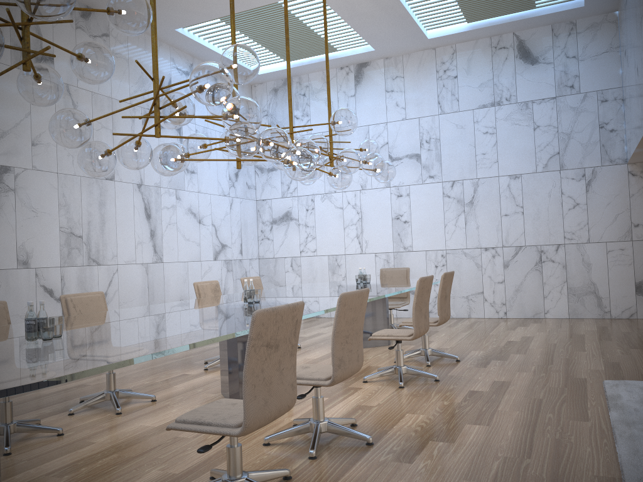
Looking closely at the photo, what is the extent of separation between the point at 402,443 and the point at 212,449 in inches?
48.4

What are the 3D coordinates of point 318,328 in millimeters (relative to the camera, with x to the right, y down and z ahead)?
(-59, 1504, 9562)

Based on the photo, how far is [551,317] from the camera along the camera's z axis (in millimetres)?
9448

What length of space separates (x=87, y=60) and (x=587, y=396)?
4473 mm

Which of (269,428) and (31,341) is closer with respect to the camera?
(31,341)

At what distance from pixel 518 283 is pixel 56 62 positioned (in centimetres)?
797

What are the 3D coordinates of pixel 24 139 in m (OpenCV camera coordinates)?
(-3.72, -1.27, 6.99)

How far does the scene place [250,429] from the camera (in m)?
2.55

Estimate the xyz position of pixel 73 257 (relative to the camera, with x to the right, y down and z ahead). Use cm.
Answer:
(-337, 22, 755)

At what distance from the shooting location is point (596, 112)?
9.19 m

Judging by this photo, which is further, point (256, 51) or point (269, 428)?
point (256, 51)

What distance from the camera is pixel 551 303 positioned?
945cm

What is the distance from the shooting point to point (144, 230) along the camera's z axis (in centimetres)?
881

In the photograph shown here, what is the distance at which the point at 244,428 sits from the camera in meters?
2.52

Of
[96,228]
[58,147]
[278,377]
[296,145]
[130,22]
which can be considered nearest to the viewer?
[278,377]

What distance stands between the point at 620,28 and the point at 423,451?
8194 mm

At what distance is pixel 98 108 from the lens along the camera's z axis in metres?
8.11

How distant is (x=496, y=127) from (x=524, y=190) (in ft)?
4.02

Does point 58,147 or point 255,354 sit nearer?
point 255,354

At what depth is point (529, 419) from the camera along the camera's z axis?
395 cm

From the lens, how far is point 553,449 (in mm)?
3352

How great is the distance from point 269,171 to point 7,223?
19.3 feet

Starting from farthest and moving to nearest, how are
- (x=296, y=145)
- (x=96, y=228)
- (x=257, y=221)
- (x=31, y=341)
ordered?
1. (x=257, y=221)
2. (x=96, y=228)
3. (x=296, y=145)
4. (x=31, y=341)
